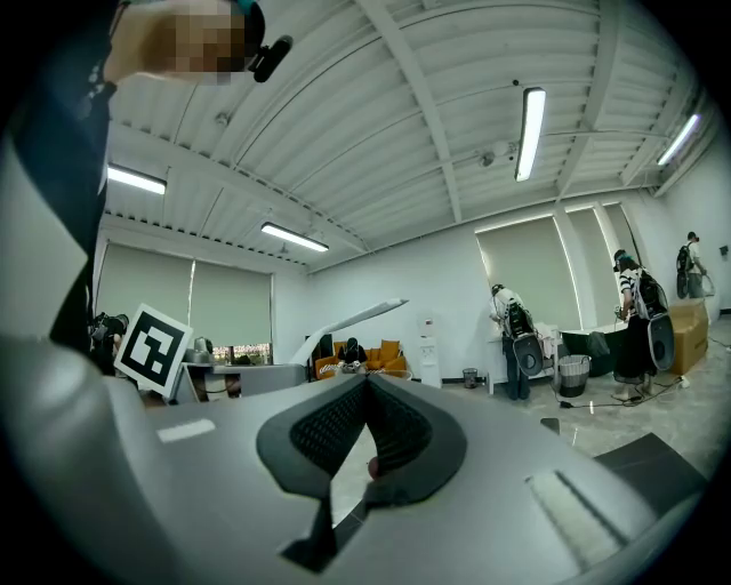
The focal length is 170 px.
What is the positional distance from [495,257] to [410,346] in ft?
6.74

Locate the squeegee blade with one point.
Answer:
[356,315]

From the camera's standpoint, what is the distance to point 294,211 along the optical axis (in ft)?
6.60

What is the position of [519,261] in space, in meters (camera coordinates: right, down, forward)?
(2.377, -0.447, 2.155)

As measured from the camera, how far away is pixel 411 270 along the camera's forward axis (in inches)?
120.05

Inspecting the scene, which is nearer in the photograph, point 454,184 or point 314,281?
point 454,184

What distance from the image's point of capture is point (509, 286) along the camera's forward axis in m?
2.21

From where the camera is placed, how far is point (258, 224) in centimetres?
234.6

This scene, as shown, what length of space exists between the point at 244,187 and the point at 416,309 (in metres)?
2.97

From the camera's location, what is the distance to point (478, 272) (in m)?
2.45

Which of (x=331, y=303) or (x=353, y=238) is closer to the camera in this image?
(x=353, y=238)

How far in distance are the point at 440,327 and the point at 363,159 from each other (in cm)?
257.8

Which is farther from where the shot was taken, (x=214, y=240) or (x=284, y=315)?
(x=284, y=315)

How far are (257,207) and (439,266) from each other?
9.574 feet

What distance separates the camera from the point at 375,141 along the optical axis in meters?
1.32

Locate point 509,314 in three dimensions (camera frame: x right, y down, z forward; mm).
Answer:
(1539, 271, 1531)

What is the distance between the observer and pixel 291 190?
5.906ft

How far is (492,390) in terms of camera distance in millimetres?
1758
